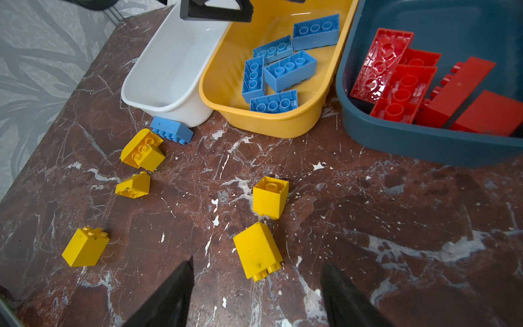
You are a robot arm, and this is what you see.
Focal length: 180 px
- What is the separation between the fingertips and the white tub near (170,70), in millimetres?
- The distance separating the white tub near (170,70) from the fingertips is 394 mm.
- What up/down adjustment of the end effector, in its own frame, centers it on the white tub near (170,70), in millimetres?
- The up/down move of the end effector in its own frame that lines it up with the white tub near (170,70) is 79 mm up.
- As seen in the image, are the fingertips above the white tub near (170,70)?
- No.
